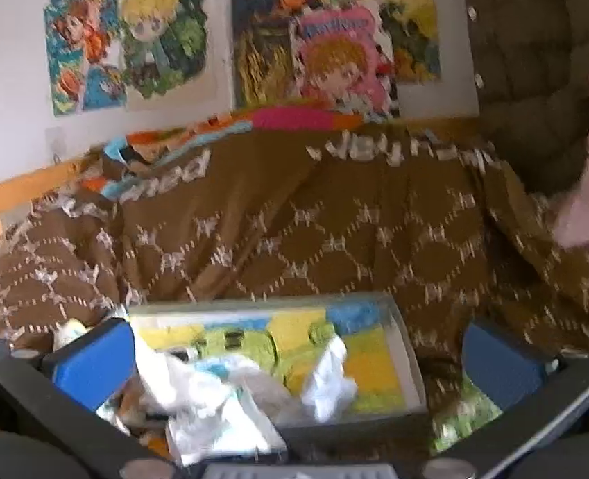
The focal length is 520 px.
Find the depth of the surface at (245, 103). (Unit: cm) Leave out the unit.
129.3

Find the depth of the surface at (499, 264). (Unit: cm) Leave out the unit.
66.6

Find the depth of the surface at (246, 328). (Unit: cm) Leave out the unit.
63.8

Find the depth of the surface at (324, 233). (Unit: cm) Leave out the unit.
77.0

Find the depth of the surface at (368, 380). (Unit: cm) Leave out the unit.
51.0

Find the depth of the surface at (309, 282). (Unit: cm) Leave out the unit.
71.0

